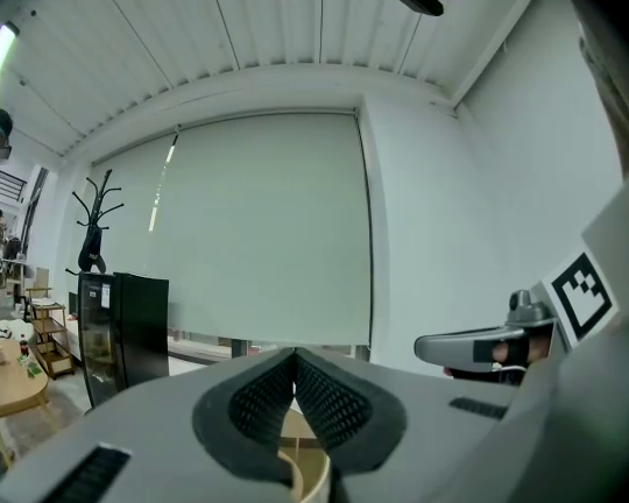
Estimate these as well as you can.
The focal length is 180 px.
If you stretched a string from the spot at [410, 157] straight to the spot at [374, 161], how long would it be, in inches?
10.5
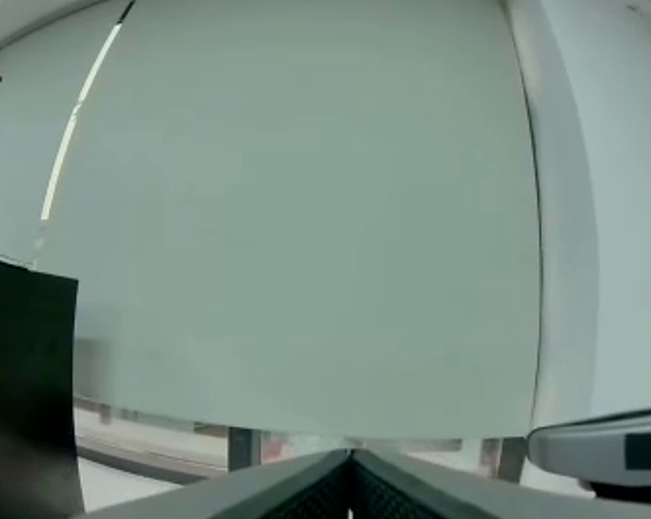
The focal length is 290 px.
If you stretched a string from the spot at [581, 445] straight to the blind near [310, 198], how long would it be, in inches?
32.5
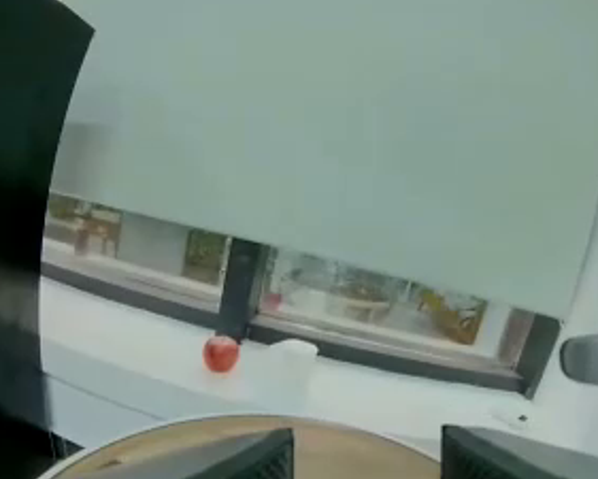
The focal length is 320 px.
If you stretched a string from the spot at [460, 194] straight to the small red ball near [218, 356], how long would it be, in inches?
26.3
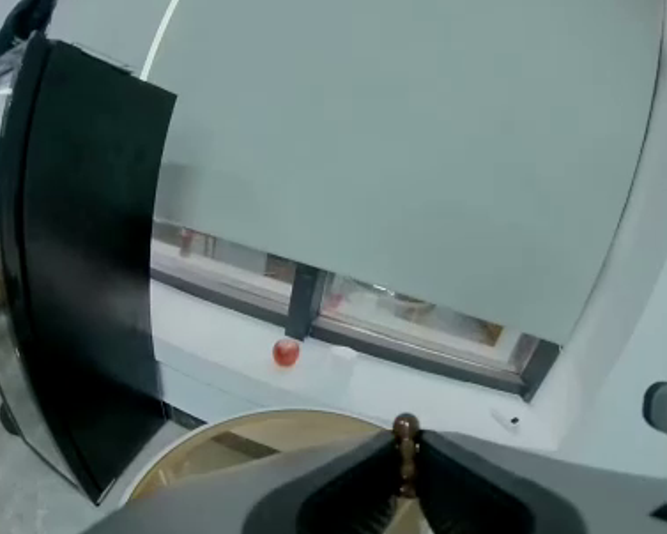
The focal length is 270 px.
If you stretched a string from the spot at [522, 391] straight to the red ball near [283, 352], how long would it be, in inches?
35.1
